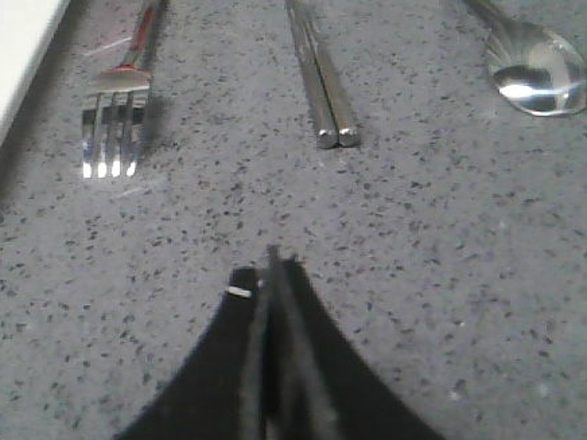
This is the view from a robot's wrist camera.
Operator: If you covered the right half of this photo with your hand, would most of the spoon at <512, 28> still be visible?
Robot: no
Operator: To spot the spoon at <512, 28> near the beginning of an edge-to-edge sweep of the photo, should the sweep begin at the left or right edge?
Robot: right
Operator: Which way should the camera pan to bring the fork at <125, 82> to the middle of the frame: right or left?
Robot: left
